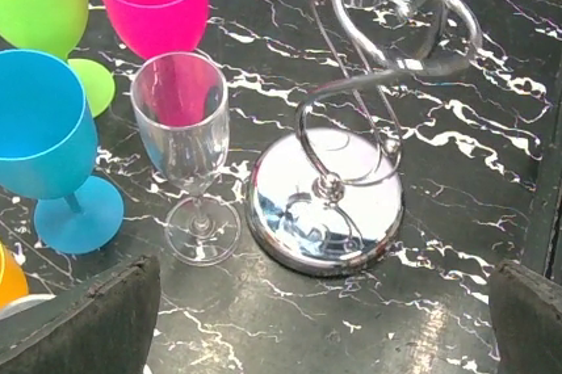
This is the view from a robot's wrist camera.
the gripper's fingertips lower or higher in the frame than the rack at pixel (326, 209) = lower
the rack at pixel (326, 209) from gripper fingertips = 359 mm
